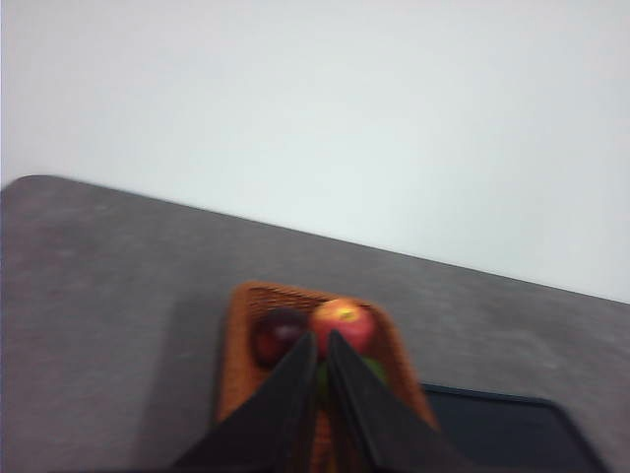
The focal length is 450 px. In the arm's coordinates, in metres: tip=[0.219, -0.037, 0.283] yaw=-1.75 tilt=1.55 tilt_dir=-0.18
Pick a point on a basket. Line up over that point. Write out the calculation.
Basket: pixel (247, 306)
Spot straight below the gripper: below the picture
Gap right in the picture ≈ -0.030 m
Gap up in the picture ≈ 0.324 m
Picture right, in the arm's axes = (cos(yaw), sin(yaw)) = (cos(-1.75), sin(-1.75)) = (-0.178, -0.984)
Picture up, in the arm's axes = (-sin(yaw), cos(yaw)) = (0.984, -0.178)
Move = gap right × picture right + gap up × picture up = -0.030 × (-0.178, -0.984) + 0.324 × (0.984, -0.178) = (0.324, -0.028) m
Goal = tip + move = (0.219, -0.037) + (0.324, -0.028) = (0.543, -0.065) m
Length of the move = √(0.324² + (-0.028)²) = 0.325 m
Lined up before moving (within 0.02 m)? 0.325 ≥ 0.02, so no
